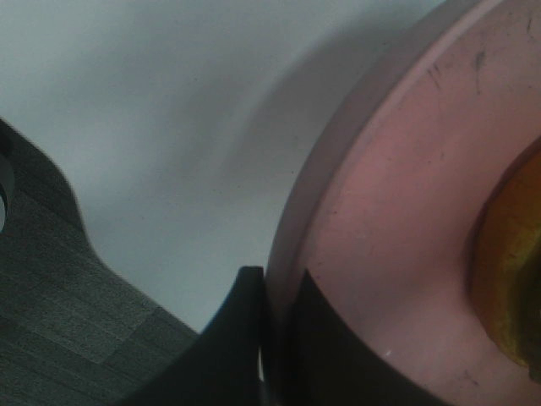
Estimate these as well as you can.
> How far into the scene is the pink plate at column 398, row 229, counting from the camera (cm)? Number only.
11.8
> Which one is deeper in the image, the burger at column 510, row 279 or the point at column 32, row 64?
point at column 32, row 64
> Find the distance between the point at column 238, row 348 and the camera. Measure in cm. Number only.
7.7
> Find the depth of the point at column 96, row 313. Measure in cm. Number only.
126.9
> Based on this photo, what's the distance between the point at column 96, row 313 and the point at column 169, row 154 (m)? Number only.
1.229
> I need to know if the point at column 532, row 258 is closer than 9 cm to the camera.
No.
